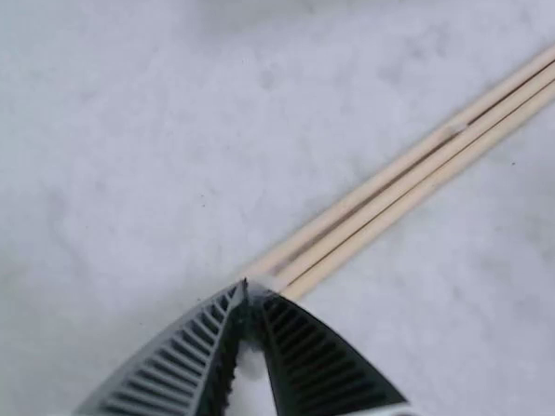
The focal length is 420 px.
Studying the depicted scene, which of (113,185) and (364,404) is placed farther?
(113,185)

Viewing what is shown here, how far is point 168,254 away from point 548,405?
0.130m

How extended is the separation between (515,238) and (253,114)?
0.105 meters

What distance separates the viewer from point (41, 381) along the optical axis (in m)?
0.141

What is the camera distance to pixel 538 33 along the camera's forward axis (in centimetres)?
17.1

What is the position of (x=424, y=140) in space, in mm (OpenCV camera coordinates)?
(55, -25, 158)

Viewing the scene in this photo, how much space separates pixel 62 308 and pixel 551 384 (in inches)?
6.34

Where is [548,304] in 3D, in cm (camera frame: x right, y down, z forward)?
(8.5, 3.0, 13.4)

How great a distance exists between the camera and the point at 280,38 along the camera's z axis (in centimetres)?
18.2

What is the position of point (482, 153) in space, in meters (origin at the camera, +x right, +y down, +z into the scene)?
(0.074, -0.020, 0.154)

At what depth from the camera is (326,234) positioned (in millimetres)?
149

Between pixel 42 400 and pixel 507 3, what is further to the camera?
pixel 507 3

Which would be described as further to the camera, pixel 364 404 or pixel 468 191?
pixel 468 191

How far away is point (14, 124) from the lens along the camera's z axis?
180mm

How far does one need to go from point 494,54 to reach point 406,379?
129 millimetres

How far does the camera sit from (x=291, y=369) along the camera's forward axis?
0.309 feet

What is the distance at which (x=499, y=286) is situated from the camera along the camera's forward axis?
5.39 inches

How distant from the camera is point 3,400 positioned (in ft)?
0.459

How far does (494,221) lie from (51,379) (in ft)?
0.523

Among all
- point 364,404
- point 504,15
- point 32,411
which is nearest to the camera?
point 364,404

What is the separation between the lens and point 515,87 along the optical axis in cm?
16.2

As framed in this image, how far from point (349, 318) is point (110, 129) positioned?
0.398ft

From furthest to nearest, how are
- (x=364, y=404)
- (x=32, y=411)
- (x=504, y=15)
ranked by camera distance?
1. (x=504, y=15)
2. (x=32, y=411)
3. (x=364, y=404)
